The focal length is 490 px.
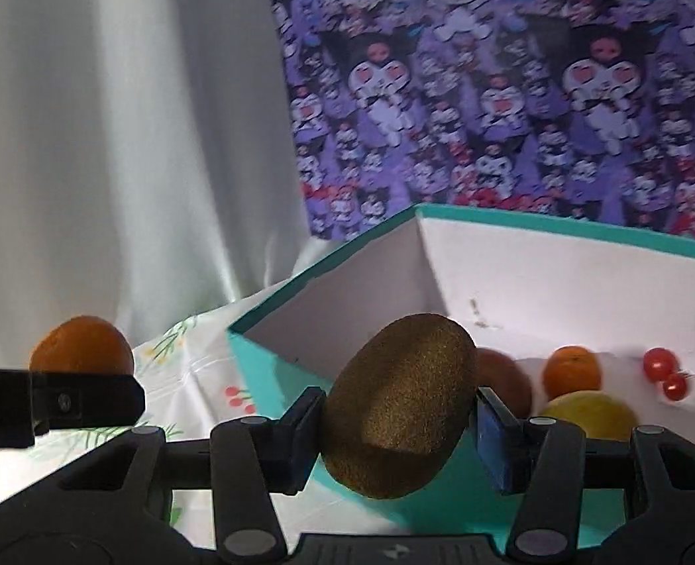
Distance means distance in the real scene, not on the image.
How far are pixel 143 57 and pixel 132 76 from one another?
2.0cm

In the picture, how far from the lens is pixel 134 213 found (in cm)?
45.7

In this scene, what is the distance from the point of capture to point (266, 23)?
453 mm

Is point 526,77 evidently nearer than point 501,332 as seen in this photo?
Yes

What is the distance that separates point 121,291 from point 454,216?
0.34 meters

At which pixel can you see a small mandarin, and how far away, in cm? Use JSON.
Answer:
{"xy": [572, 371], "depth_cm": 29.8}

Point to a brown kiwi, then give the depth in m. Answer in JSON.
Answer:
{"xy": [399, 407], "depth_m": 0.120}

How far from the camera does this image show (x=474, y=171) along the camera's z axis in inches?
17.16

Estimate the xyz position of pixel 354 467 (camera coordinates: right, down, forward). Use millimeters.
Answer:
(1, 46, 116)

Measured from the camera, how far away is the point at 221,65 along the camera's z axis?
17.41 inches

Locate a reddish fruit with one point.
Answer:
[505,381]

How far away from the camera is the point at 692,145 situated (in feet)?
1.04

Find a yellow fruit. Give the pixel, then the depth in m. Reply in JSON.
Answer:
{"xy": [595, 417], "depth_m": 0.233}

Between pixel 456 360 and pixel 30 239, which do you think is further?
pixel 30 239

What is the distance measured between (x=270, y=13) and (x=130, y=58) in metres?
0.15

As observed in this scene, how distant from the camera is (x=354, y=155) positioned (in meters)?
0.49

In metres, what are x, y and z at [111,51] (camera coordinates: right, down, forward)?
(-0.222, -0.210, 0.383)

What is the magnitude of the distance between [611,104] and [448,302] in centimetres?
22.2

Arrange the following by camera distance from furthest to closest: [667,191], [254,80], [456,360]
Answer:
[254,80]
[667,191]
[456,360]

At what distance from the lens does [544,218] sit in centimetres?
33.7

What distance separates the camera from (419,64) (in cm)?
40.8

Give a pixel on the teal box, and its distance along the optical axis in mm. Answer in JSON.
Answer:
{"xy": [283, 371], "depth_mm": 249}

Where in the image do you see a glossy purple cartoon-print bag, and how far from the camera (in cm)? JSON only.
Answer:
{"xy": [555, 66], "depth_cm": 34.0}
